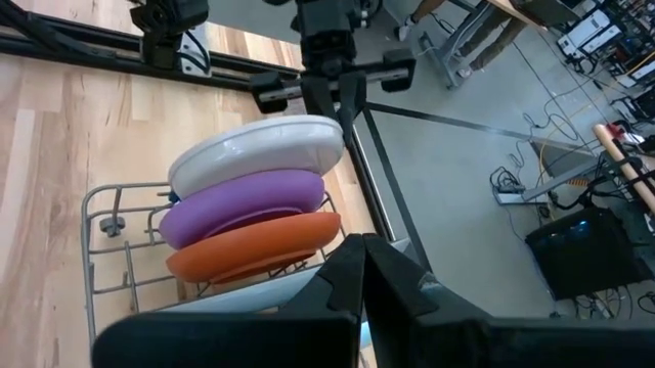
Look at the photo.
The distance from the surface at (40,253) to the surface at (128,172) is 5.5in.
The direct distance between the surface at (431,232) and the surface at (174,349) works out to 75.5in.
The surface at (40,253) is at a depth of 14.8in.
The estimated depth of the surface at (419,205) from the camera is 74.9in.
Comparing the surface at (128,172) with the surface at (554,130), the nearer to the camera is the surface at (128,172).
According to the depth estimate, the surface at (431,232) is 72.6in from the camera.
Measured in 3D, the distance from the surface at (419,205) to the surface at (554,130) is 98.3in.
